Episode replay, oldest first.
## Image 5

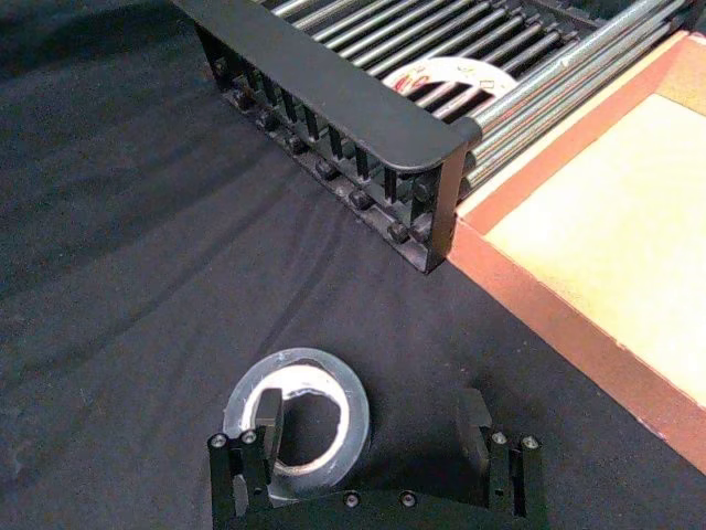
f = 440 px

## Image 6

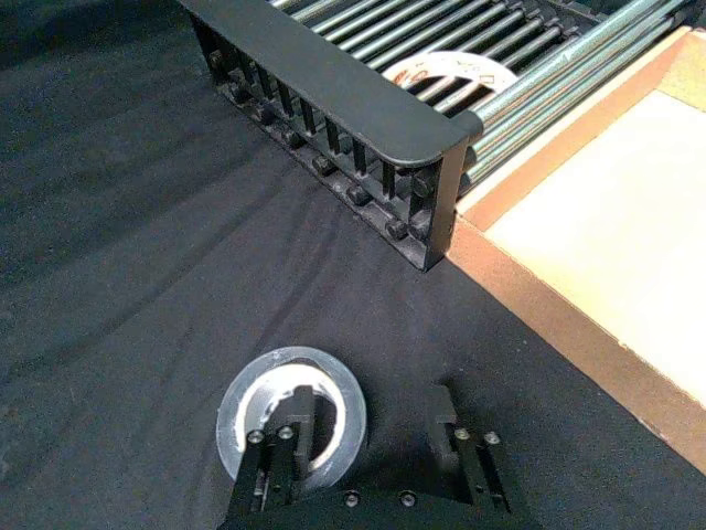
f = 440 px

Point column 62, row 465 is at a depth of 19.0 cm.
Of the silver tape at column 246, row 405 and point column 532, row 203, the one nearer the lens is the silver tape at column 246, row 405.
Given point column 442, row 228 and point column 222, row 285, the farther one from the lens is point column 222, row 285.
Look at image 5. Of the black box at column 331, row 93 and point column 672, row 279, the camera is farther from point column 672, row 279.
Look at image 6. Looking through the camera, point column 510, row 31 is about 32.2 cm away.
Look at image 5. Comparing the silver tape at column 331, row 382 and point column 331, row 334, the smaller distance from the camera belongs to the silver tape at column 331, row 382.
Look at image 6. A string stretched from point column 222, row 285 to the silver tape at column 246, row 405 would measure 7.9 cm.
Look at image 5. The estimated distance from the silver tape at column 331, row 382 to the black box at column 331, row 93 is 12.0 cm.
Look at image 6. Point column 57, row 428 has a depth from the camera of 19.9 cm.
